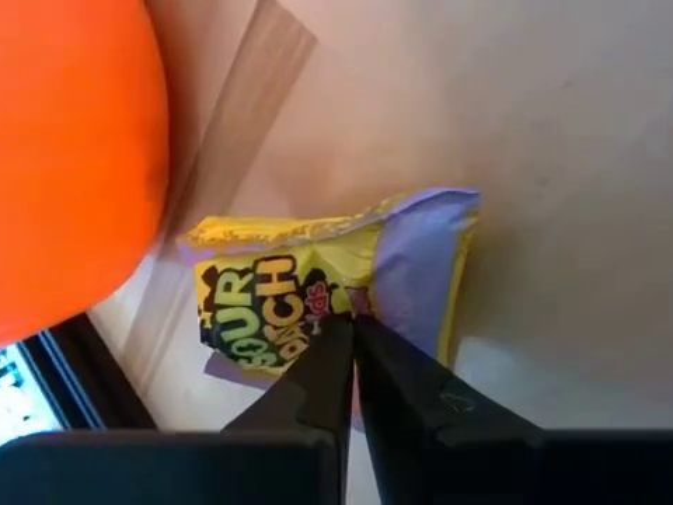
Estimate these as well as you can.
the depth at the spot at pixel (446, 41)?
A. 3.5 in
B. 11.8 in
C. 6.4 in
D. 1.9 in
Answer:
A
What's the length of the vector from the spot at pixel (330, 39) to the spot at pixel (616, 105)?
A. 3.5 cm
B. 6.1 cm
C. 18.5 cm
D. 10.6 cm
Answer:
B
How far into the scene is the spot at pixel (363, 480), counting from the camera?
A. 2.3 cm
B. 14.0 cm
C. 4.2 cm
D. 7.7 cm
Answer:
B
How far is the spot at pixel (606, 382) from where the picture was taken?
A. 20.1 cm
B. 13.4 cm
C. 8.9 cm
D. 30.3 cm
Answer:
C
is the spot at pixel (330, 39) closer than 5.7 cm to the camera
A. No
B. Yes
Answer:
A
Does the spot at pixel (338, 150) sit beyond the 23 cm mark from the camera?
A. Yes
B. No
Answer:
B
